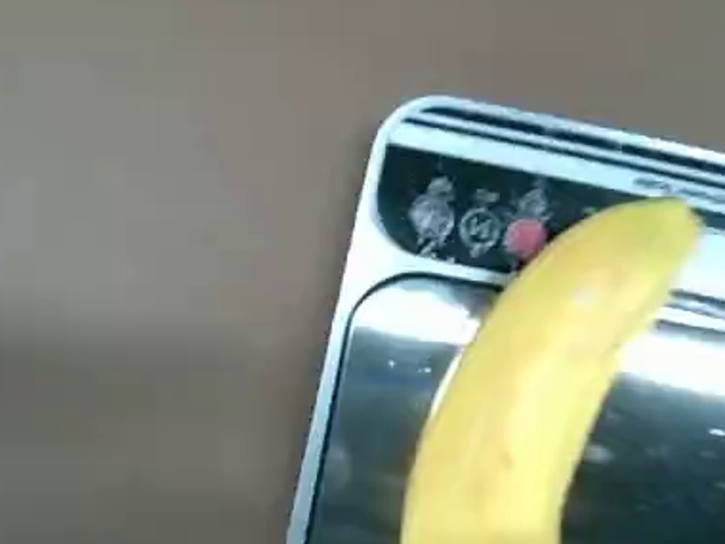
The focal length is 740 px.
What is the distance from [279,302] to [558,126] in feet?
0.349

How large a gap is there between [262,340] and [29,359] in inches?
3.07

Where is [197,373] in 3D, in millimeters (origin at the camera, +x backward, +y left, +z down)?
(-249, 54, 34)

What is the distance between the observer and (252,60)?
26.3 cm

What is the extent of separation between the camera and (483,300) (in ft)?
0.727

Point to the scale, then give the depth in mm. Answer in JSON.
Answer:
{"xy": [392, 428], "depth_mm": 220}

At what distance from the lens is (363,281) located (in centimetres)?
23.0

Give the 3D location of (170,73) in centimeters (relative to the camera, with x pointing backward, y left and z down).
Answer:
(-26.5, 6.5, -6.8)

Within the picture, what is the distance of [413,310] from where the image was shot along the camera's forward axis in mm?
224

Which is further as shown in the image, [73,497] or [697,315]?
[73,497]

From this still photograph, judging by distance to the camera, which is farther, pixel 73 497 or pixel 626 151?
pixel 73 497

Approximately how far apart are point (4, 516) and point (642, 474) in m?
0.205

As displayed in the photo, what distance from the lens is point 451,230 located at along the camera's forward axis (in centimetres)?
22.6

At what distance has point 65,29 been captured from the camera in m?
0.270

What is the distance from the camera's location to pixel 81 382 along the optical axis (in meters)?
0.252

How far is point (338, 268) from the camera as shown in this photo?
0.248 metres

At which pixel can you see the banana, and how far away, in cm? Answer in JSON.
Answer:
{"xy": [516, 462], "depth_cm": 18.2}

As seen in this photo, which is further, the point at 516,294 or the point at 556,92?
the point at 556,92

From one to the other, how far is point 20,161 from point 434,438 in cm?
17.4
